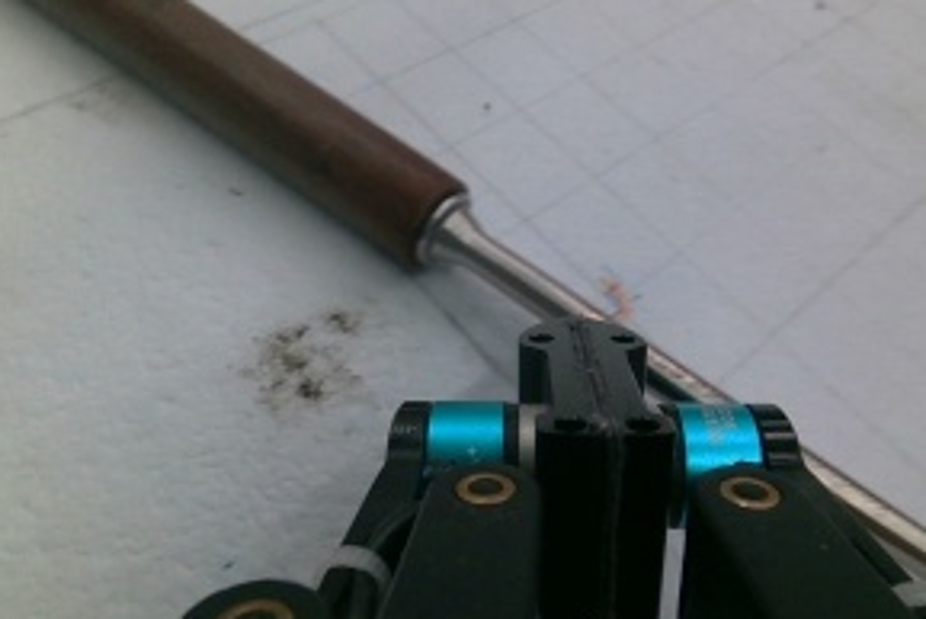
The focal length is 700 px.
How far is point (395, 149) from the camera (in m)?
0.121
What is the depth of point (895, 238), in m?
0.145
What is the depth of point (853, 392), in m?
0.124
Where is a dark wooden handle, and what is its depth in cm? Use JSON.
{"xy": [366, 178], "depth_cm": 11.9}
